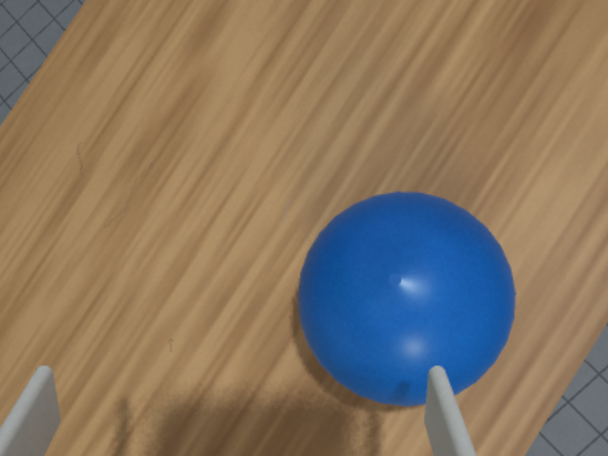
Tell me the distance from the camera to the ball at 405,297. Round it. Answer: Around 16 cm
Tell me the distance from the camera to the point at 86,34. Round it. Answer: Around 26 cm
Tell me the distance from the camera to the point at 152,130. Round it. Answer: Around 25 cm
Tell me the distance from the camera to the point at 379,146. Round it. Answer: Around 23 cm
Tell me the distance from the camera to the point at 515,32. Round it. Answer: Around 23 cm
